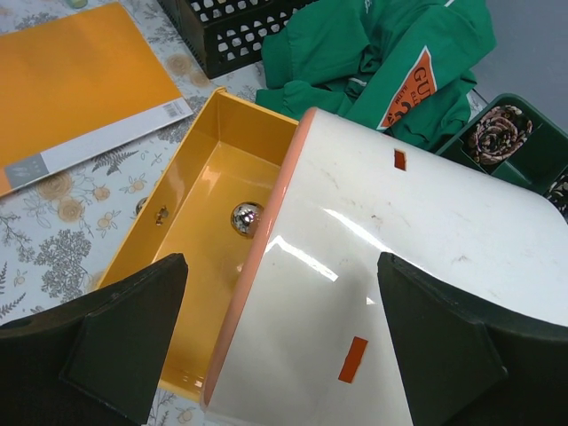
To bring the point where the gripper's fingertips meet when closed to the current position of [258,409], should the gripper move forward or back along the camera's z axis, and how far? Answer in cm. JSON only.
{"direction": "forward", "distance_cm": 2.9}

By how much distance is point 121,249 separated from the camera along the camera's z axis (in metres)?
0.24

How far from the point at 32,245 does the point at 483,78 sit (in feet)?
2.21

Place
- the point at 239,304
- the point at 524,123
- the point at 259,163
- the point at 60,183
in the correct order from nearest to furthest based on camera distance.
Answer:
the point at 239,304 → the point at 259,163 → the point at 60,183 → the point at 524,123

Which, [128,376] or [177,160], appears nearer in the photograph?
[128,376]

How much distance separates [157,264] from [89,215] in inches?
13.39

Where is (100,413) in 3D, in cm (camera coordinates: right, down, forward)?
(-4.3, 4.6, 8.2)

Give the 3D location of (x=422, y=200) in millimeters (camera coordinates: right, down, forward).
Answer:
(74, -9, 186)

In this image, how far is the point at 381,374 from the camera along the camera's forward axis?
165 mm

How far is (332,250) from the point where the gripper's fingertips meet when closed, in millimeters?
30

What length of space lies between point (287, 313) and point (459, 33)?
424 mm

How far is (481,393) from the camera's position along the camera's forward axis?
7.1 centimetres

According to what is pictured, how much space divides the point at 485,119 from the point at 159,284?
1.528 ft

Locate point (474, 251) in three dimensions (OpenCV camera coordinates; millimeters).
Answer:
(97, 18, 177)

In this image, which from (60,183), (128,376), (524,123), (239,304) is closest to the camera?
(128,376)

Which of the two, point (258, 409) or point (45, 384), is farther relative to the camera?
point (258, 409)

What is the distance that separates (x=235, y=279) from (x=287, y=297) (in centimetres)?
15.1

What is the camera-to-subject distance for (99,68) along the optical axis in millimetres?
478

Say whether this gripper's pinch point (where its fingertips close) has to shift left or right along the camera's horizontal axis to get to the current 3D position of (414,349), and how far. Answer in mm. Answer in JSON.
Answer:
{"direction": "right", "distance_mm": 42}

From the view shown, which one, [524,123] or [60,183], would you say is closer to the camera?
[60,183]

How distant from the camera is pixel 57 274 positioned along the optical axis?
38.3 centimetres

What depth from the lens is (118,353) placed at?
0.09 m

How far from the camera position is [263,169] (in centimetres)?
34.4

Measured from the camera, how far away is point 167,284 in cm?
12.5

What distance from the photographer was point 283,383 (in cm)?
16.8

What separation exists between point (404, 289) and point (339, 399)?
3.23 inches

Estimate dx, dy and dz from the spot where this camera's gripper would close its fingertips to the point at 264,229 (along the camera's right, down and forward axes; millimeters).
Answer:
(-8, -13, 18)
